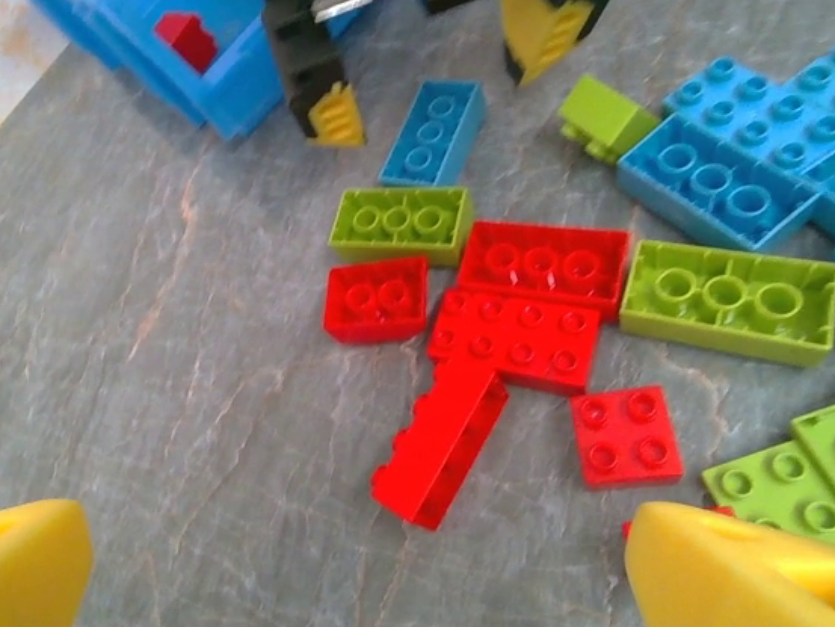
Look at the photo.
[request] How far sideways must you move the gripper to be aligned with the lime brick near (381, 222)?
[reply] right: 1.1cm
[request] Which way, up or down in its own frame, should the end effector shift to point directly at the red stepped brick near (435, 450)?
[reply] down
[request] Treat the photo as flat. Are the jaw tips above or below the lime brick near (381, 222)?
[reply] below
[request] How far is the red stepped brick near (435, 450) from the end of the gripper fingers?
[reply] about 12.9cm
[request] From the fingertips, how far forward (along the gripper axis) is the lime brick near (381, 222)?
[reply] about 20.8cm
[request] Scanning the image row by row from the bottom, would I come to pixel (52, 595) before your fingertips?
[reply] yes
